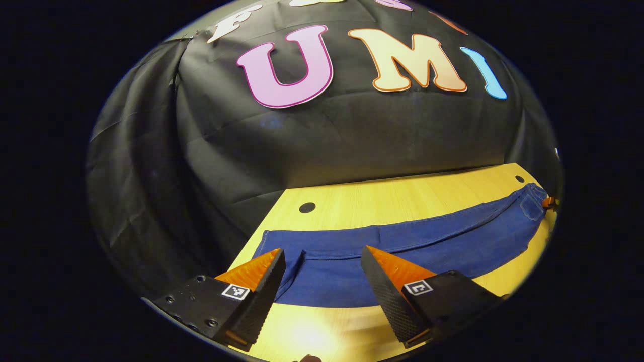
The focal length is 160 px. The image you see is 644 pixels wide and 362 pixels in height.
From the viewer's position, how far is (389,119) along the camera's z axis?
397 mm

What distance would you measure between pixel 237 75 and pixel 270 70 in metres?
0.135

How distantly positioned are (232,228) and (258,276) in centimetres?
80.5

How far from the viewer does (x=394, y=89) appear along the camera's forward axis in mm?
337

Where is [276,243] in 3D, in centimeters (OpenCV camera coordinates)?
(-12.0, 17.8, 38.6)

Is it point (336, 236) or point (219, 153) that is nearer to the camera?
point (336, 236)

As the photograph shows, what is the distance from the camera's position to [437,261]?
22.2 centimetres

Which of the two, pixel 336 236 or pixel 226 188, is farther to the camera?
pixel 226 188

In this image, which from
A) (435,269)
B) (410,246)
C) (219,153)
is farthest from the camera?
(219,153)

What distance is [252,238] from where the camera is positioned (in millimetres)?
422

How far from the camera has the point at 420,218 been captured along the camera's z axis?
13.81 inches

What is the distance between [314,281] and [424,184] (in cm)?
46.1

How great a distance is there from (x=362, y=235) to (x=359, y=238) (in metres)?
0.011

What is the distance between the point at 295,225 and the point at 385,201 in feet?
0.911

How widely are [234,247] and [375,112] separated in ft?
3.033

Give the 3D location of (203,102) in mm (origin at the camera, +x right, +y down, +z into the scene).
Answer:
(-448, -348, 409)

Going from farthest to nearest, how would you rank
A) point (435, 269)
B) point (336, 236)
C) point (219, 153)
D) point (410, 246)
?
1. point (219, 153)
2. point (336, 236)
3. point (410, 246)
4. point (435, 269)

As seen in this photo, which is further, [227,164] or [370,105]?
[227,164]

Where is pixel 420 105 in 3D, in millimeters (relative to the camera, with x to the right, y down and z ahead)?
(284, -258, 349)

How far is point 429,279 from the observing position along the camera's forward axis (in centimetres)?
6.4

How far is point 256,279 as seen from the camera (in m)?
0.082

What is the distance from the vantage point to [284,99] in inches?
15.81

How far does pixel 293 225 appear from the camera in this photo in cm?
44.9
